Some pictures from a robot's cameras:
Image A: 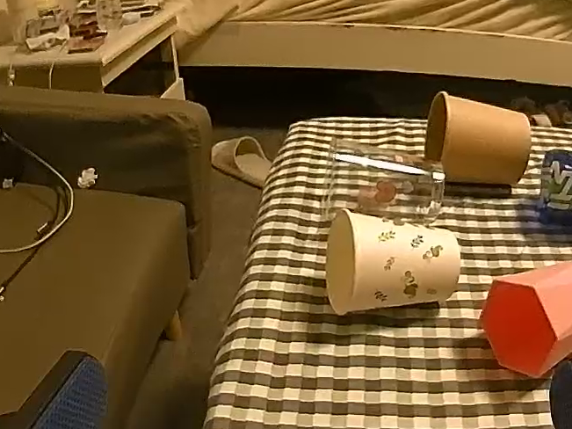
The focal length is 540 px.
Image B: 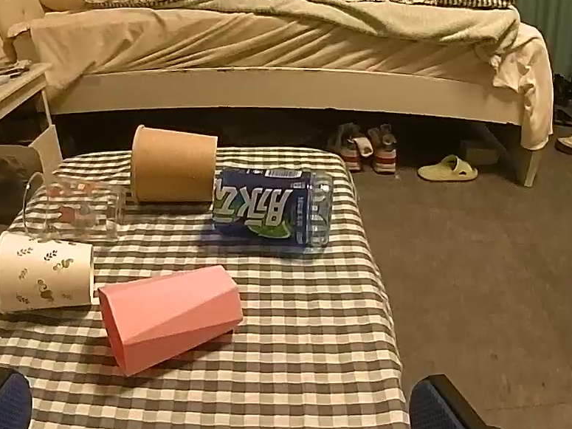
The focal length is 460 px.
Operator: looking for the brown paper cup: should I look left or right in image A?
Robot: right
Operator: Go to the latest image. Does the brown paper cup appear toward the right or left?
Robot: left
